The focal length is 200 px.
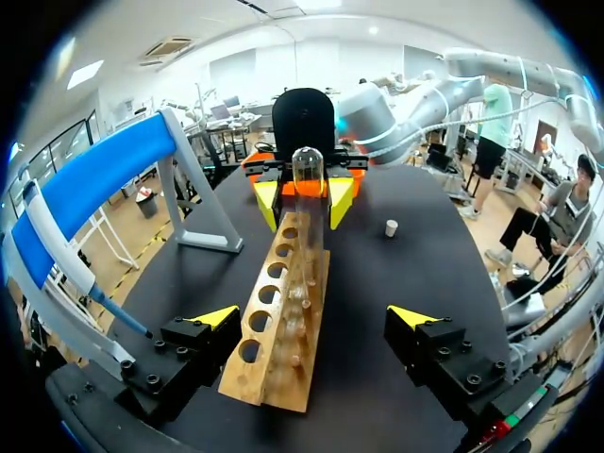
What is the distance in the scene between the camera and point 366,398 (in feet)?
0.547

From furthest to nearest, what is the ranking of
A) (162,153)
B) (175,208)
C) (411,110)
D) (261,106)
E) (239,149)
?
(261,106)
(239,149)
(175,208)
(411,110)
(162,153)

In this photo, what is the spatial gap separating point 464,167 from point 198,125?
4.294 meters

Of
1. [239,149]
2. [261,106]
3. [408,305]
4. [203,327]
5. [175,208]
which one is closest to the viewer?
[203,327]

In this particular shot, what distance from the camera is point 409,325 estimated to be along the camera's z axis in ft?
0.248

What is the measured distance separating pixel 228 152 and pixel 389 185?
2.522 meters

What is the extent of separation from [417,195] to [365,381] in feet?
1.532

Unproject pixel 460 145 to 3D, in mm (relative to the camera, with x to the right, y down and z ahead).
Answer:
(2019, -1236, 1972)

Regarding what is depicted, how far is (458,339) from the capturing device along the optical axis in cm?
5.7

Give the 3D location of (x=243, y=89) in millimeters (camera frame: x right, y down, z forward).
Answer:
(-1858, -4025, 4155)

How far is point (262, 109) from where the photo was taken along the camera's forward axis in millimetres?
4242

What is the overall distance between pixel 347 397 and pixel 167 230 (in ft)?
7.001

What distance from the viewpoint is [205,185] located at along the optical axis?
0.891 ft

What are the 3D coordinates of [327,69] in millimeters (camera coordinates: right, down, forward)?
(356, -3965, 3521)

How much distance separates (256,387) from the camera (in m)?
0.119

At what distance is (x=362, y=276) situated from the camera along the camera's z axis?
301 mm

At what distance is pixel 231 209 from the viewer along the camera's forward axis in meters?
0.451

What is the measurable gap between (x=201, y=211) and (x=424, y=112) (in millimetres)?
546

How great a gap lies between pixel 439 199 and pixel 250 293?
0.520 m

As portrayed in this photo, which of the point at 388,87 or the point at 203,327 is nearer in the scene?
the point at 203,327

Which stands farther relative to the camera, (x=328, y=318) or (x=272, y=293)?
(x=272, y=293)

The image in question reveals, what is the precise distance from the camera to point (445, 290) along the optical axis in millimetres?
267
